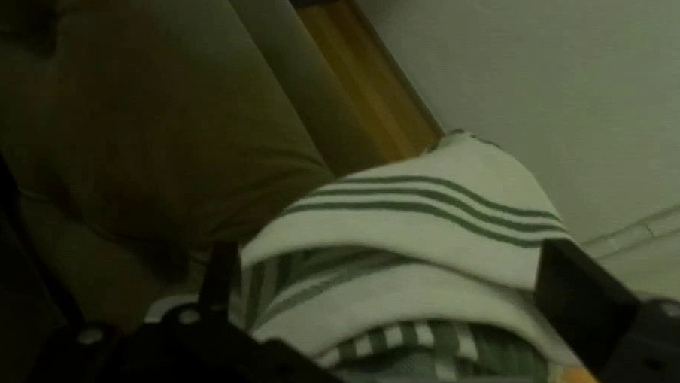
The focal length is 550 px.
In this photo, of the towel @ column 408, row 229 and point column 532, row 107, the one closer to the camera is the towel @ column 408, row 229.
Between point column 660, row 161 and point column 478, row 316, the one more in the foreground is point column 478, row 316.
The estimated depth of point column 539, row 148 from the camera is one hundred thirty-nine centimetres.
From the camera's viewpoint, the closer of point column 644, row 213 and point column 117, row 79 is point column 117, row 79.
